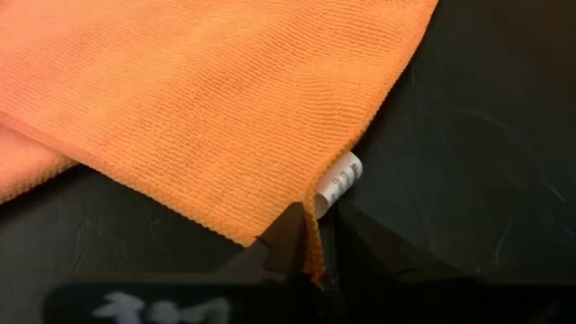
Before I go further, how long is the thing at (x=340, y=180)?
Looks like 2.3 centimetres.
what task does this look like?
Moving or lifting an orange cloth
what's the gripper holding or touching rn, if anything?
It's at the edge of the orange cloth, which looks pinched between its fingertips.
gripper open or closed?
Closed or nearly closed
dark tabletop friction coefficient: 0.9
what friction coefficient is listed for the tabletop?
The tabletop's friction coefficient is listed as 0.9.
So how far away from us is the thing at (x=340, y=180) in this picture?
10.6 centimetres from the camera.
